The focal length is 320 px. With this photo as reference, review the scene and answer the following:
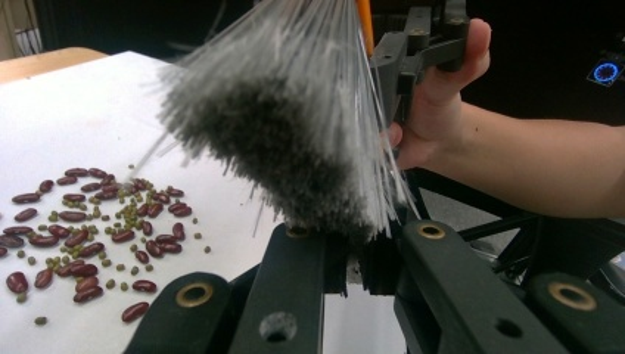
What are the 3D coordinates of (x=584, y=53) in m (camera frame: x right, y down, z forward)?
(0.608, -0.276, 0.710)

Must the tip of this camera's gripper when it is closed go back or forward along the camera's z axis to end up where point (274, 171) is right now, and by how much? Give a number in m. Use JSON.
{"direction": "back", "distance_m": 0.044}

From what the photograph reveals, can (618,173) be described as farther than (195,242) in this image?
Yes

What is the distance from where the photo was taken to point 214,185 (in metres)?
0.325

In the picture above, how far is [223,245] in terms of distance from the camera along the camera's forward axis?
264 millimetres

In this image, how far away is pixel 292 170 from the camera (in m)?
0.067

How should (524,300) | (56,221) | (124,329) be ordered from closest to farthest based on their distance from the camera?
(524,300)
(124,329)
(56,221)

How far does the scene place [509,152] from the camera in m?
0.265

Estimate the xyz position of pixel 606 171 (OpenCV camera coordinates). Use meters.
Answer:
(0.261, -0.005, 0.282)

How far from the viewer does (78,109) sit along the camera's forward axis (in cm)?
38.0

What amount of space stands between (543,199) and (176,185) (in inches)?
13.67

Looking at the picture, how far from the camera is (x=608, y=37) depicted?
68.3 centimetres

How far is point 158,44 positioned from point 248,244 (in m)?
0.995

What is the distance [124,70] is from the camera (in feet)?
1.671

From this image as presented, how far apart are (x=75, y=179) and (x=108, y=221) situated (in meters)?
0.064

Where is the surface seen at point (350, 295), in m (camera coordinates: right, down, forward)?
(0.029, 0.093, 0.252)

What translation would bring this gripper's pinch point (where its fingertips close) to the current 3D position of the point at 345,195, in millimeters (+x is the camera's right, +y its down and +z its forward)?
(-3, 2, -41)

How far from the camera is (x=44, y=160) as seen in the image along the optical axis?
296 mm

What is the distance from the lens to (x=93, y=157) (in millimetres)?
316

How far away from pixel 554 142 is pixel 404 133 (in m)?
0.152

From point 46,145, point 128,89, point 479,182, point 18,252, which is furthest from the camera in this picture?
point 128,89

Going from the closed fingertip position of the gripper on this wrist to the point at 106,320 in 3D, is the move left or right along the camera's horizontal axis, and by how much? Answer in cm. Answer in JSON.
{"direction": "left", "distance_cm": 13.6}

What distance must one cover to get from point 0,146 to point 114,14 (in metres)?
0.975

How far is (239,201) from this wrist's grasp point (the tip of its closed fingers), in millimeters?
219

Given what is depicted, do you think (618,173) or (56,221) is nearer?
(56,221)

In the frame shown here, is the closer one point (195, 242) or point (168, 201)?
point (195, 242)

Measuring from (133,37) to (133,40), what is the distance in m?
0.011
